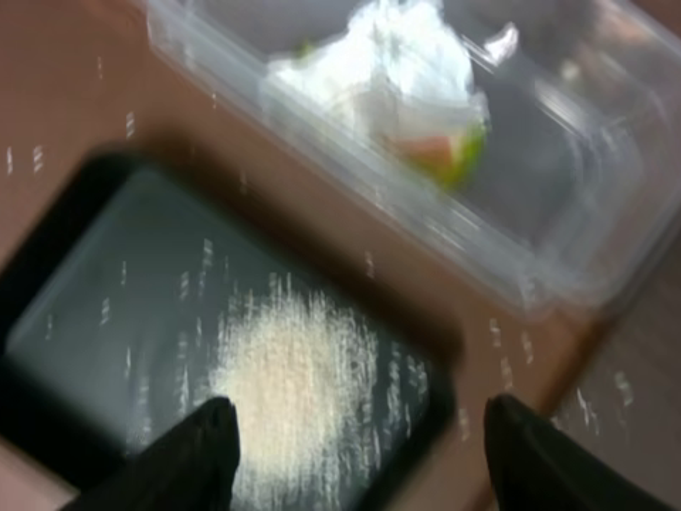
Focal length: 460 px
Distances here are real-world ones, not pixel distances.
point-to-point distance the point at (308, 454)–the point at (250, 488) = 1.8 inches
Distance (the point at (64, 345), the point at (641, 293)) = 15.5 inches
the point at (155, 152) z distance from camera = 12.5 inches
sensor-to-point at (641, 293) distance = 12.2 inches
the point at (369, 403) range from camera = 12.2 inches
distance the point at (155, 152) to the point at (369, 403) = 8.8 inches
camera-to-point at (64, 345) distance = 12.3 inches
